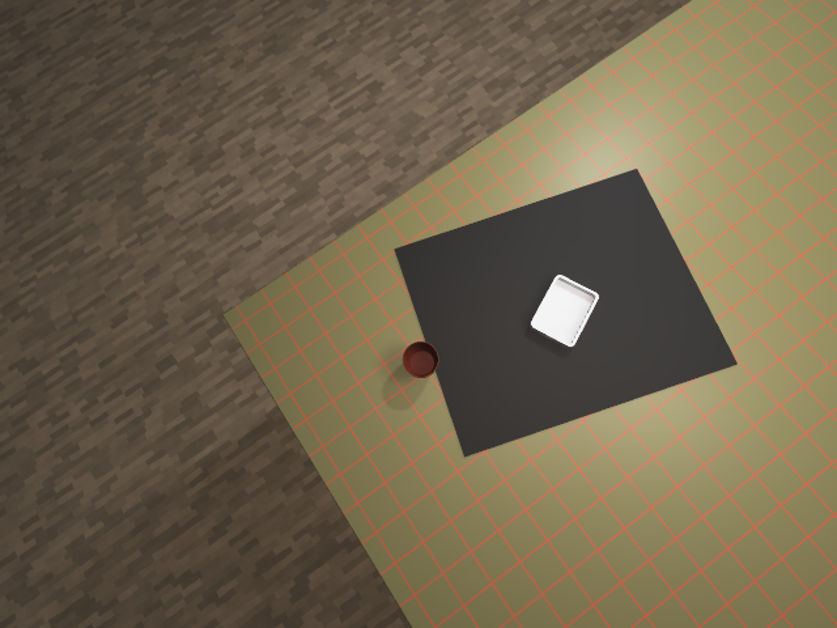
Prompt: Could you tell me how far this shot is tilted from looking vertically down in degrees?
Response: about 15°

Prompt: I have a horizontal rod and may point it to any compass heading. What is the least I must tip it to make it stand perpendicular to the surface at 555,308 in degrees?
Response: about 90°

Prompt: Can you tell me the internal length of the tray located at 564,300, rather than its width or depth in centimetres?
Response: about 10.6cm

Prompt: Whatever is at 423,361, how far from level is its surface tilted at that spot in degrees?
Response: about 0°

